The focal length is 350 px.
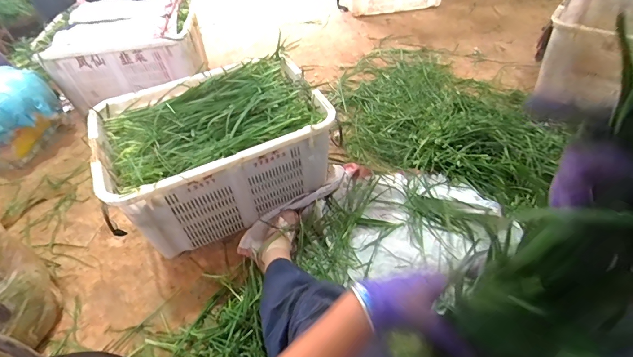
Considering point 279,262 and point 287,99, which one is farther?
point 287,99

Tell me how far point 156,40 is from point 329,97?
31.73 inches

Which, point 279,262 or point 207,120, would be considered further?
point 207,120

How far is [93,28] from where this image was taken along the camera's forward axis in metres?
1.605

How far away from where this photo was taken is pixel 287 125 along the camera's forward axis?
1.049 m

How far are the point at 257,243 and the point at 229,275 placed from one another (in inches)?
5.02

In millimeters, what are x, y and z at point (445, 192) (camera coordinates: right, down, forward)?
(442, 47, 1218)

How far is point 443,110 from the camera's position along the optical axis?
1.492 m

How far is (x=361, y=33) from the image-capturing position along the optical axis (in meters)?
2.316

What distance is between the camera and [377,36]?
91.28 inches

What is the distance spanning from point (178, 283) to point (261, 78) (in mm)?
714

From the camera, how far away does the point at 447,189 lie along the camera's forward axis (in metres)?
1.226

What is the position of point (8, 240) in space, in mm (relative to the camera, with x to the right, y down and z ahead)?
(-892, 179, 1028)

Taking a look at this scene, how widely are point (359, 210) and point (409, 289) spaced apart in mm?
844

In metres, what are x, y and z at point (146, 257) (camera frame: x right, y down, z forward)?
(-0.559, 0.261, 1.166)

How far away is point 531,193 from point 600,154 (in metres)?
1.131

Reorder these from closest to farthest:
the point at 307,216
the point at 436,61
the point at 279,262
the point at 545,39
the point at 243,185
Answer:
the point at 279,262 → the point at 243,185 → the point at 307,216 → the point at 545,39 → the point at 436,61

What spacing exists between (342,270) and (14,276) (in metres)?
0.910

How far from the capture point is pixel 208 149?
985mm

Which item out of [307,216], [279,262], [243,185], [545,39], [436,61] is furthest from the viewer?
[436,61]

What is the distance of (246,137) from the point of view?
3.303 ft

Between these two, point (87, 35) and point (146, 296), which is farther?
point (87, 35)

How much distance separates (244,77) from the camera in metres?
1.222
